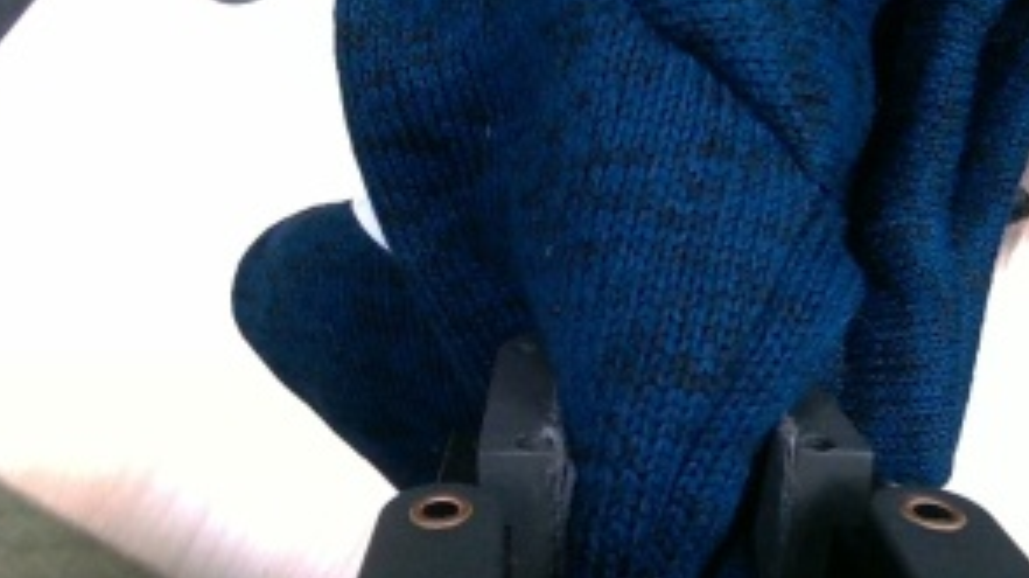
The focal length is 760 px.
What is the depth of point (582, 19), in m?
0.086
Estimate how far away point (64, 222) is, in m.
0.381
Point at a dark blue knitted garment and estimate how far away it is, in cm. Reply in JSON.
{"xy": [694, 117], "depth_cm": 8.3}
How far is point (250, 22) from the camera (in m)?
0.412
